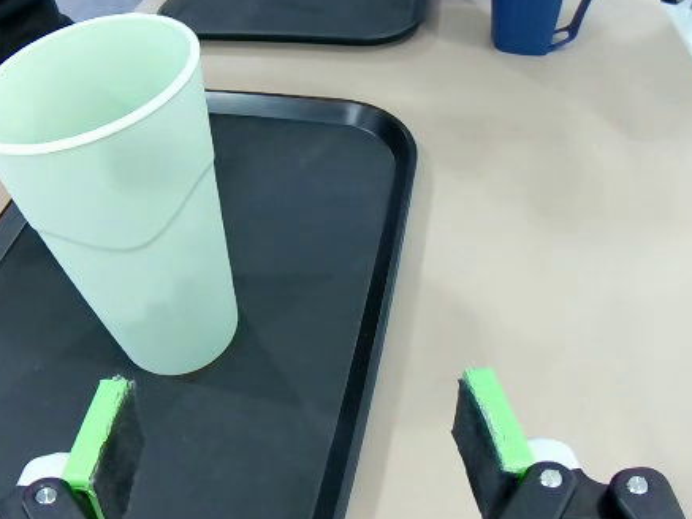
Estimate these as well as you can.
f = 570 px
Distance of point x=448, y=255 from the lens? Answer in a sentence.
Point x=448, y=255 lies at roughly 333 millimetres from the camera.
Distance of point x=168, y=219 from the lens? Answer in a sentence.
Point x=168, y=219 lies at roughly 196 millimetres from the camera.
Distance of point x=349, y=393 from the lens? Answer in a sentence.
Point x=349, y=393 lies at roughly 275 millimetres from the camera.
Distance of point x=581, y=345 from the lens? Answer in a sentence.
Point x=581, y=345 lies at roughly 292 millimetres from the camera.
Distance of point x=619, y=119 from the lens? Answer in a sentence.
Point x=619, y=119 lies at roughly 416 millimetres from the camera.
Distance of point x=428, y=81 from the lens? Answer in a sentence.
Point x=428, y=81 lies at roughly 446 millimetres from the camera.
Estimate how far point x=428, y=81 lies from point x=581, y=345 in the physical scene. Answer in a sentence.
Point x=581, y=345 and point x=428, y=81 are 253 millimetres apart.
